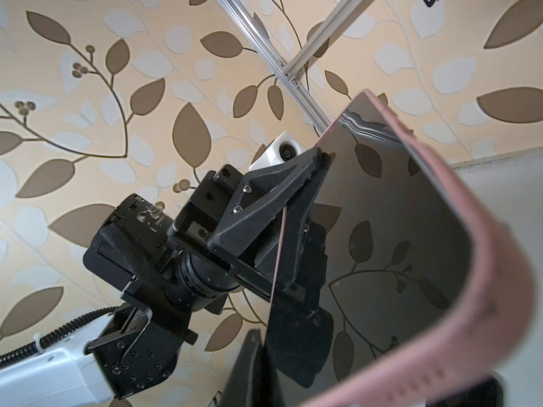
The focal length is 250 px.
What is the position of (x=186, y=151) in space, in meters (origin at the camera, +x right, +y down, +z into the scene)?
(-0.215, -0.125, 0.655)

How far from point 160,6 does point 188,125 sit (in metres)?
0.290

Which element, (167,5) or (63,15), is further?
(167,5)

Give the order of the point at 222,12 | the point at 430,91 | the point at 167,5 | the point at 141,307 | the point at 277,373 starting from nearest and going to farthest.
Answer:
the point at 277,373 < the point at 141,307 < the point at 430,91 < the point at 167,5 < the point at 222,12

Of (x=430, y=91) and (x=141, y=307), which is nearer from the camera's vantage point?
(x=141, y=307)

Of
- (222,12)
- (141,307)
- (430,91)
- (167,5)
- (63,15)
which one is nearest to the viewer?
(141,307)

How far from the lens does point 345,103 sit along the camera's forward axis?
706 millimetres

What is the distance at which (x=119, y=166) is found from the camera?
0.595 meters

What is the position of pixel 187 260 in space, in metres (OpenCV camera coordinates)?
(-0.074, 0.048, 0.230)

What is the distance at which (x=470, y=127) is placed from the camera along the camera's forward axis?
526 millimetres

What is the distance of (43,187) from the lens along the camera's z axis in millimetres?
539

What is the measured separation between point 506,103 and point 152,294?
0.643 m

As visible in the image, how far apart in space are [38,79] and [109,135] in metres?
0.160

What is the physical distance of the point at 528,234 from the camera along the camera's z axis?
0.361m

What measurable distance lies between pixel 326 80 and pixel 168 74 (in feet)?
1.365

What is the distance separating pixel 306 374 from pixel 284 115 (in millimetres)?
766

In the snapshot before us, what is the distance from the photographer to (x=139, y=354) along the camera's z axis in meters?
0.230

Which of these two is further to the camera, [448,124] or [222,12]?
[222,12]

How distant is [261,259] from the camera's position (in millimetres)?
177

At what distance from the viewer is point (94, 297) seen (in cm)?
56.2

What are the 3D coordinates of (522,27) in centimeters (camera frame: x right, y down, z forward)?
(38.9, -25.6, 37.2)

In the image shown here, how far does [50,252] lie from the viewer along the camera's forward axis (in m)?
0.538

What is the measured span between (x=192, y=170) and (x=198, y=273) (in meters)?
0.476
